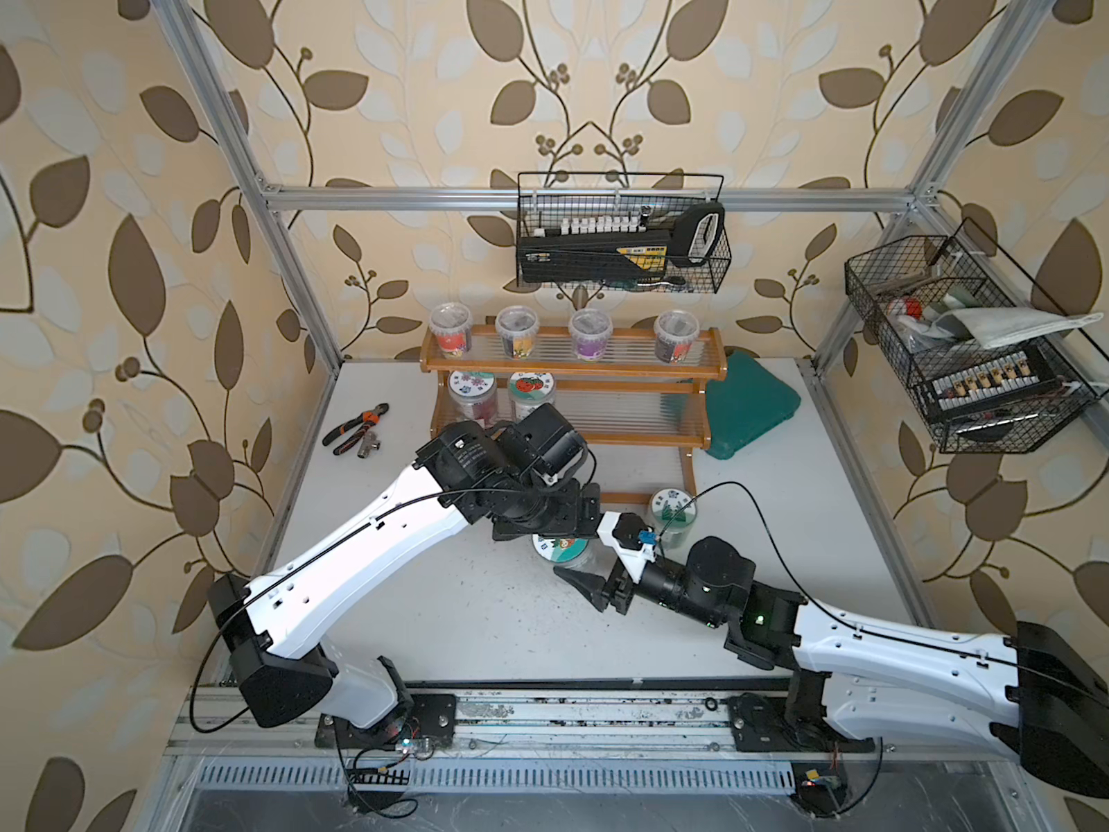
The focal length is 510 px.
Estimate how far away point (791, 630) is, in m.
0.545
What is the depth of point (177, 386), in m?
0.755
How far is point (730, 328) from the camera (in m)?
1.205
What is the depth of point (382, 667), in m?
0.663
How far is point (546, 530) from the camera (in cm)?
59.0
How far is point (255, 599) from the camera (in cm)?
41.4
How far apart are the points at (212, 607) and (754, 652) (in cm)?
52.8
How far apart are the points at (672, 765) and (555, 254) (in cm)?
78.7
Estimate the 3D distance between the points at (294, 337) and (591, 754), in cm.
97.6
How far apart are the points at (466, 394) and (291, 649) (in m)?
0.516
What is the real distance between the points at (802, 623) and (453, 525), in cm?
39.1
